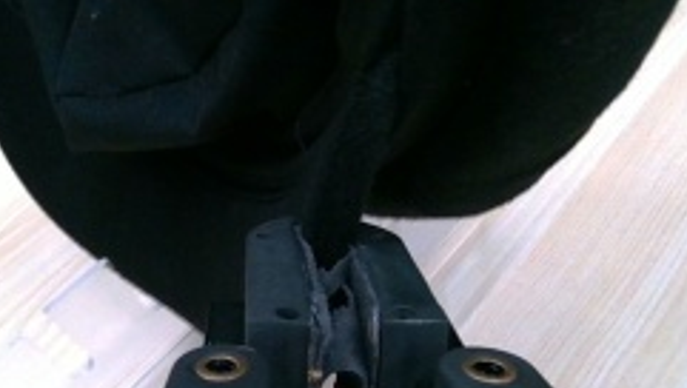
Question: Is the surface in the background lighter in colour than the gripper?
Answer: Yes, it is lighter.

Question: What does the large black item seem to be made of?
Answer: Fabric

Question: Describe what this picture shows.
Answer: A dark gripper at the bottom of the view holds a strip of black material attached to a larger black item, above a pale surface with a wood-like grain.

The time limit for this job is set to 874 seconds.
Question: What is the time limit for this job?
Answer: 874 seconds

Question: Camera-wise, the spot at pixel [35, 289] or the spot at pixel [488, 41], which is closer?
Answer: the spot at pixel [488, 41]

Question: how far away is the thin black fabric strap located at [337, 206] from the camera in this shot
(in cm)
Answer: 9.9 centimeters

